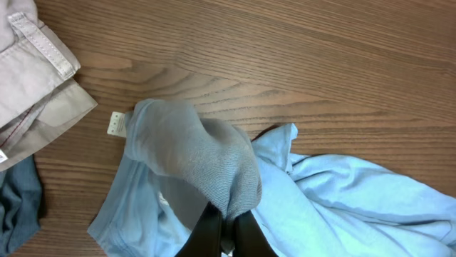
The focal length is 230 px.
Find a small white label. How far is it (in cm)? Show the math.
Location: (116, 128)
Opposite edges: (116, 135), (121, 112)
Span in the image = sqrt((121 - 116)**2 + (135 - 112)**2) = 24 px
True span ~ 2.6 cm
Distance from the camera = focal length * true span / span in the image = 230 * 2.6 / 24 = 24.9 cm
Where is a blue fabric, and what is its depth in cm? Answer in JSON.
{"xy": [340, 208], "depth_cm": 33.2}
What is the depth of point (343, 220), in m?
0.323
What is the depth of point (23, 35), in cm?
17.0
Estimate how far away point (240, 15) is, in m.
0.295
